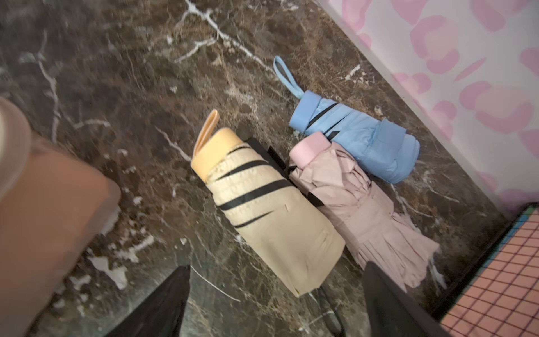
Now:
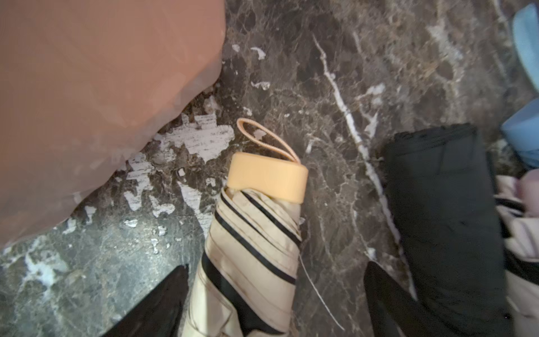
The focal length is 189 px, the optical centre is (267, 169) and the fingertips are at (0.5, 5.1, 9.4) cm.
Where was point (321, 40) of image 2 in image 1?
[161, 127]
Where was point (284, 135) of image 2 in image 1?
[155, 192]
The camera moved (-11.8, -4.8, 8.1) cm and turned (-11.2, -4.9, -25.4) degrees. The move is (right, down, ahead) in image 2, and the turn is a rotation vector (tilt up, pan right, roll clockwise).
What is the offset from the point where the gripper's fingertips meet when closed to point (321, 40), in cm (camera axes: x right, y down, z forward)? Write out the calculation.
Same point in image 1: (161, 127)
Lens distortion: small
With the camera's turn undone = (161, 127) rotated by (11.2, 4.9, 25.4) degrees = (210, 48)
Disparity in x = 210 - 321 = -111 px
Pixels from centre = 210 - 267 = -57 px
Depth = (focal length * move right - pixels from centre * move ahead) / disparity = (189 * (-11.8) - (-57) * 8.1) / (-111) = (-2230.2 - (-461.7)) / (-111) = -1768.5 / (-111) = 15.9 cm
Right of the camera ~ 4.6 cm
Down from the camera ~ -10.1 cm
From the fingertips = (right, down, depth) - fingertips = (4.6, -10.1, 15.9) - (0.5, 5.1, 9.4) = (4.1, -15.2, 6.5) cm
If I closed now, would that point be between the fingertips? no
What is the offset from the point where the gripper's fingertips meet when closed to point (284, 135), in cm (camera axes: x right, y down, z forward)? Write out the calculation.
Same point in image 1: (155, 192)
Lens distortion: small
With the camera's turn undone = (155, 192) rotated by (11.2, 4.9, 25.4) degrees = (182, 110)
Disparity in x = 182 - 284 = -102 px
Pixels from centre = 182 - 267 = -85 px
Depth = (focal length * move right - pixels from centre * move ahead) / disparity = (189 * (-11.8) - (-85) * 8.1) / (-102) = (-2230.2 - (-688.5)) / (-102) = -1541.7 / (-102) = 15.1 cm
Right of the camera ~ 1.4 cm
Down from the camera ~ -2.5 cm
From the fingertips = (right, down, depth) - fingertips = (1.4, -2.5, 15.1) - (0.5, 5.1, 9.4) = (0.9, -7.6, 5.7) cm
If I closed now, would that point be between the fingertips? no
